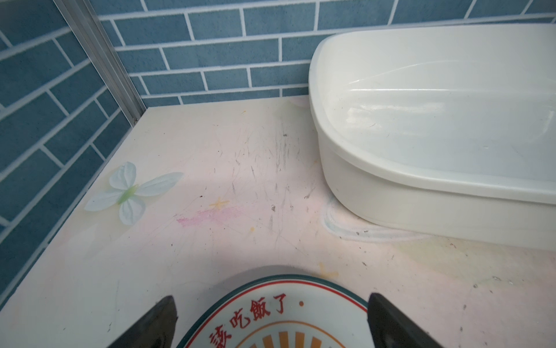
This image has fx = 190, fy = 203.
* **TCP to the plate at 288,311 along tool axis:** 0.033 meters
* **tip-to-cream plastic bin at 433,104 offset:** right: 0.271 meters; up: 0.062 meters; forward: 0.278 meters
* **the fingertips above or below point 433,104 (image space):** below
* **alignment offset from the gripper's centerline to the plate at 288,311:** right: 0.015 meters; down: 0.056 meters
